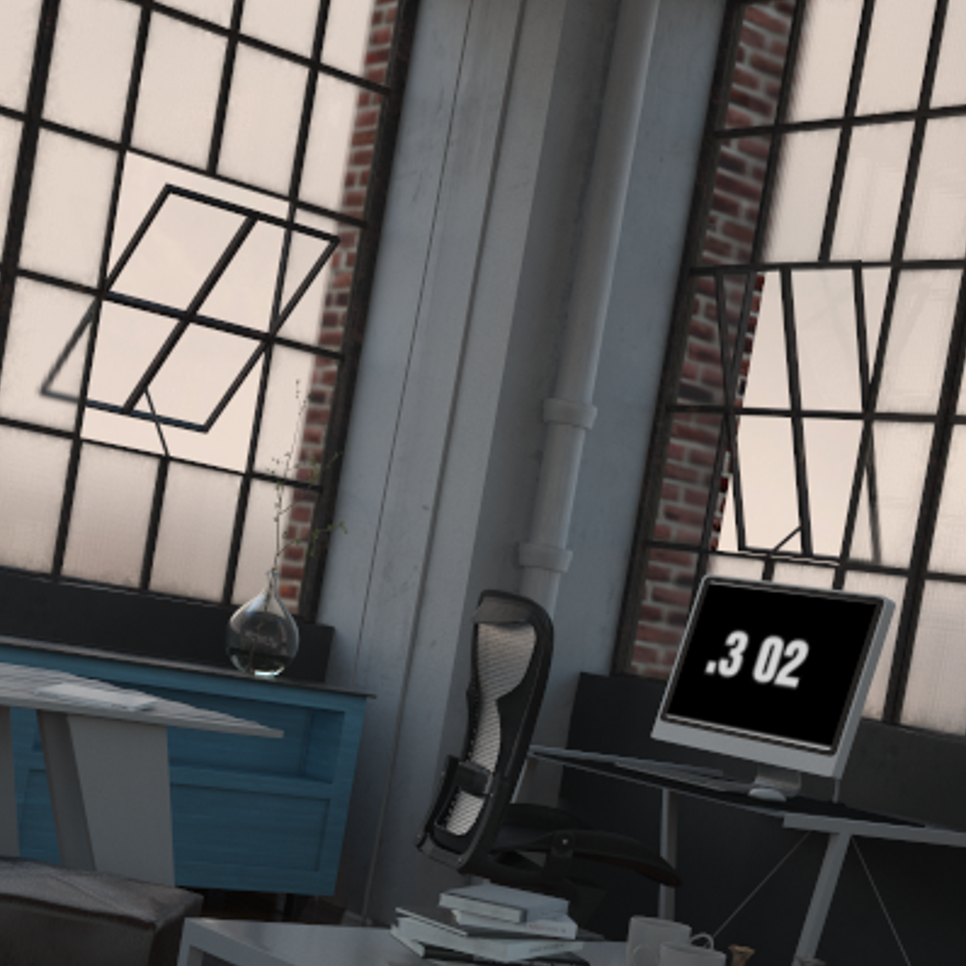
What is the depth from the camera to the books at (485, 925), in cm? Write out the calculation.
Opposite edges: (400, 920), (576, 924)
Physical size parallel to the image plane ≈ 28.1 cm
Size in the image = √((576 − 400)² + (924 − 920)²) = 176 px
Focal length ≈ 2150 px
Distance = focal length × physical size / size in the image = 2150 × 28.1 / 176 = 343.3 cm
